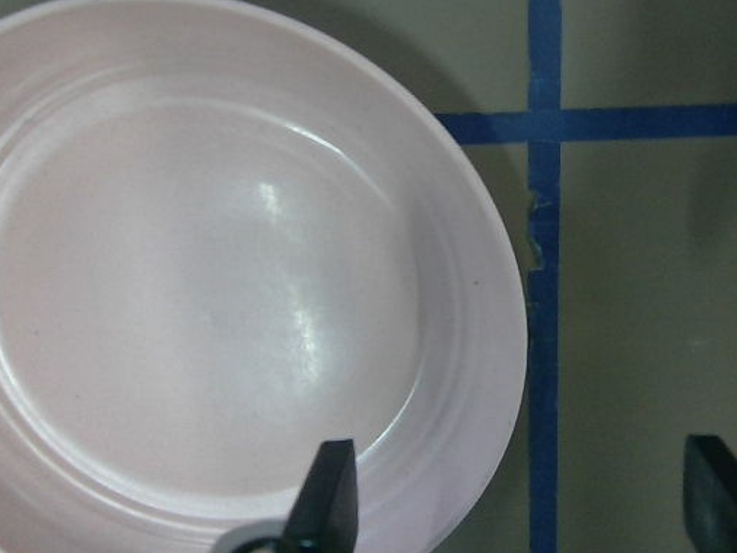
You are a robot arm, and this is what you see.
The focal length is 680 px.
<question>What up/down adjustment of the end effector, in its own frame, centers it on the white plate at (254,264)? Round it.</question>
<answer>up by 4 centimetres</answer>
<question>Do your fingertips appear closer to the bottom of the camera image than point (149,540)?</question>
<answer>no</answer>
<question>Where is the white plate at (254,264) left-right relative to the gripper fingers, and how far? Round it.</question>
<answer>left by 8 centimetres</answer>
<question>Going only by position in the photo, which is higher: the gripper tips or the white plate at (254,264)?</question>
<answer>the white plate at (254,264)</answer>
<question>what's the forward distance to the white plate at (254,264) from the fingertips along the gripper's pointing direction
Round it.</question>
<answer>6 centimetres</answer>
